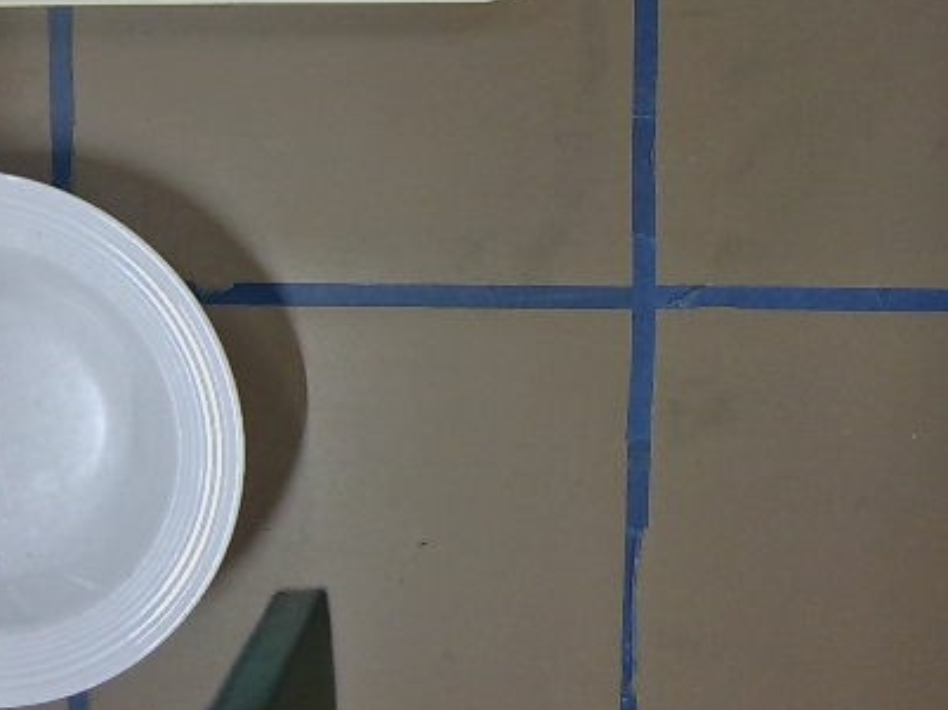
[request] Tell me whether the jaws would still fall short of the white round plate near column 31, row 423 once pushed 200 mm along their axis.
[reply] Yes.
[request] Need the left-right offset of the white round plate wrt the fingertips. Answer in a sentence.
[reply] To be in line with the white round plate, the fingertips should slide 246 mm to the left.
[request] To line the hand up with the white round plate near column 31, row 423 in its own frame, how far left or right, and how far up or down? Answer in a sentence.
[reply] The in-plane displacement from the gripper axis to the white round plate near column 31, row 423 amounts to 246 mm to the left and 66 mm down.
